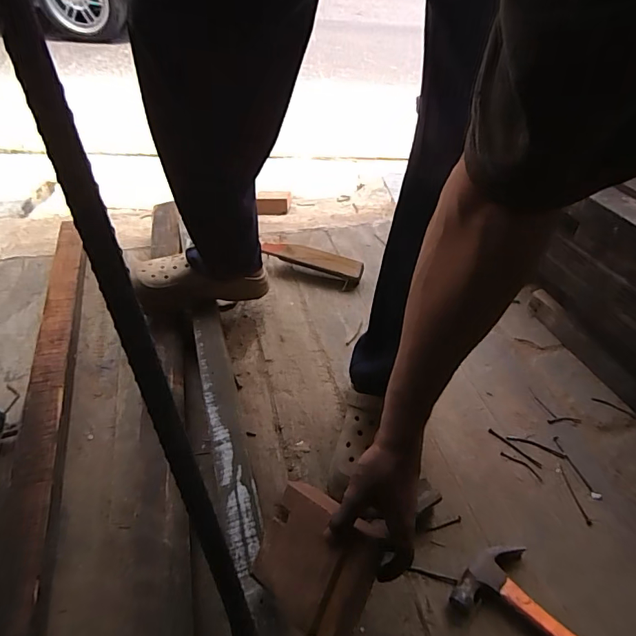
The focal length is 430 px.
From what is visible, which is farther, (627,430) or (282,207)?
(282,207)

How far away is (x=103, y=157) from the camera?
1.94 m

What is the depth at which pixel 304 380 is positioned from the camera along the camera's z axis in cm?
83.1

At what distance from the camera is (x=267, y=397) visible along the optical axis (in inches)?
31.40

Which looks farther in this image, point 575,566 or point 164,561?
point 575,566

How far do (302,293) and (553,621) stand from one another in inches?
28.93

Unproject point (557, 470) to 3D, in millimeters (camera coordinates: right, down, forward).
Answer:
(402, 257, 708)

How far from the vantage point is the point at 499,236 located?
0.26 meters

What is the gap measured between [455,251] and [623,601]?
0.63m

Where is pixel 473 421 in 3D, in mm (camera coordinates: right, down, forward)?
(284, 188, 773)

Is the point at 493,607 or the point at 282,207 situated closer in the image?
the point at 493,607

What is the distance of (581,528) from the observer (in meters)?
0.65

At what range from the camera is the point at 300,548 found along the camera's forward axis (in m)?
0.43

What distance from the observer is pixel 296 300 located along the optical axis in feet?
3.28

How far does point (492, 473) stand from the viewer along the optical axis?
0.70 m

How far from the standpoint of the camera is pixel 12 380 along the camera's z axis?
802 mm

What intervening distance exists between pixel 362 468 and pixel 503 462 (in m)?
0.43

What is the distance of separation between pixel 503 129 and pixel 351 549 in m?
0.37

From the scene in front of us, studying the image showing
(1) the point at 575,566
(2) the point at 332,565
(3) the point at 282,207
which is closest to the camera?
(2) the point at 332,565

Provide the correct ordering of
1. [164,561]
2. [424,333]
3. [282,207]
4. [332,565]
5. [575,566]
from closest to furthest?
[424,333], [332,565], [164,561], [575,566], [282,207]

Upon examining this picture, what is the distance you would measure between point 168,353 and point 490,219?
2.140ft

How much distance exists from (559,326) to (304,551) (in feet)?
2.57

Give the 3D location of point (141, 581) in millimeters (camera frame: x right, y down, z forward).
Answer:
(-215, 323, 534)
